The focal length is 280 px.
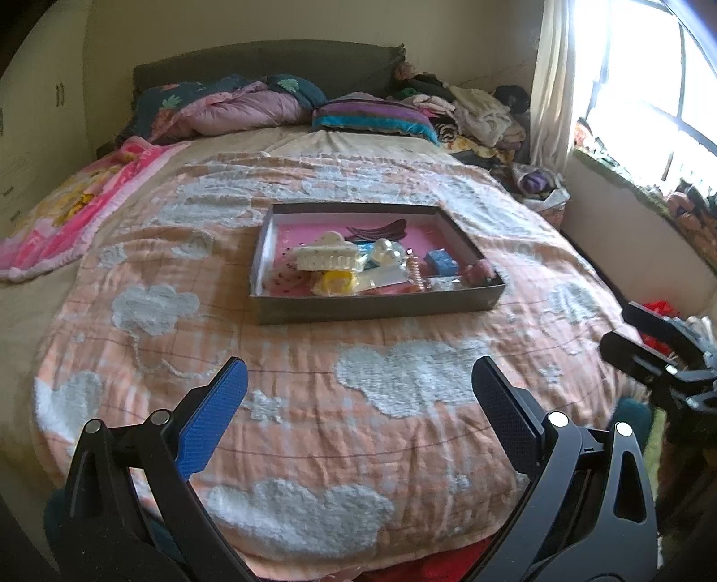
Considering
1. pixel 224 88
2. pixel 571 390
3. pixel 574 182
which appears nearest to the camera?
pixel 571 390

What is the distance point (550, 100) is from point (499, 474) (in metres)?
2.131

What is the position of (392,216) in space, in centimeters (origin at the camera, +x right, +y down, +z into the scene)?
(6.0, -12.1, 47.4)

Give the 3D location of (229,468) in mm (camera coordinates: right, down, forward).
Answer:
(-107, 153, 174)

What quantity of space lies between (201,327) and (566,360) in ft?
1.479

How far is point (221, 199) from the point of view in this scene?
0.495 meters

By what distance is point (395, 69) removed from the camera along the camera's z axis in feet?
5.356

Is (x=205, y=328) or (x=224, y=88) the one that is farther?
(x=224, y=88)

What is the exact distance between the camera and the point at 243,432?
0.198 meters

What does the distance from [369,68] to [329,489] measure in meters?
2.297

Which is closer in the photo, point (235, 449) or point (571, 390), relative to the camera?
point (235, 449)

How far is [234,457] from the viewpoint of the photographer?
0.596ft

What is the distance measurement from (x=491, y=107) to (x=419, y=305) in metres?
1.925

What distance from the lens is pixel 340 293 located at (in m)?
0.297

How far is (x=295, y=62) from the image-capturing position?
1489 mm

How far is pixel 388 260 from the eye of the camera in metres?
0.356

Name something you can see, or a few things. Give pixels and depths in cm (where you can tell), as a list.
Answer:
- orange quilt (313,380): 24.4 cm
- shallow grey box (376,309): 29.4 cm
- dark hair clip (377,233)
- pink blanket (67,215)
- blue block (441,262): 36.0 cm

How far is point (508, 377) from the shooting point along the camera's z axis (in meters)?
0.264
